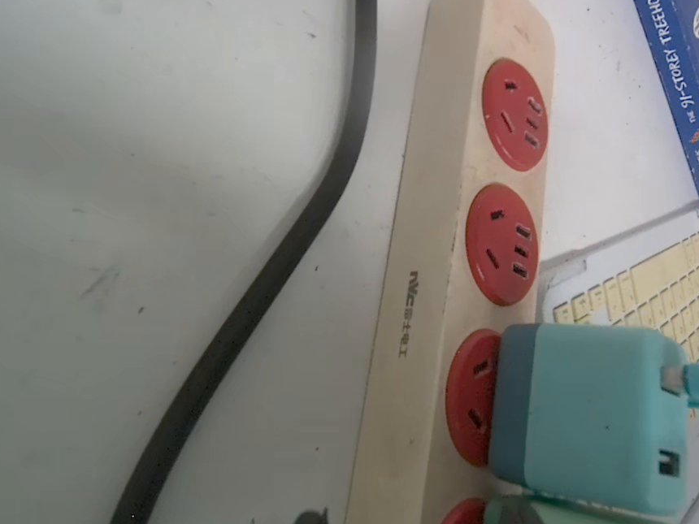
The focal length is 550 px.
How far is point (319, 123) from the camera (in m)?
0.169
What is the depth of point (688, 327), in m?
0.351
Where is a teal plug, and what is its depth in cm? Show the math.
Location: (589, 426)
Endpoints: (492, 412), (686, 424)
Span in pixels = sqrt((686 - 492)^2 + (424 - 412)^2) = 194 px
Real span ≈ 5.0 cm
Distance = focal length * real span / span in pixels = 550 * 5.0 / 194 = 14.2 cm
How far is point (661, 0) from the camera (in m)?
0.356
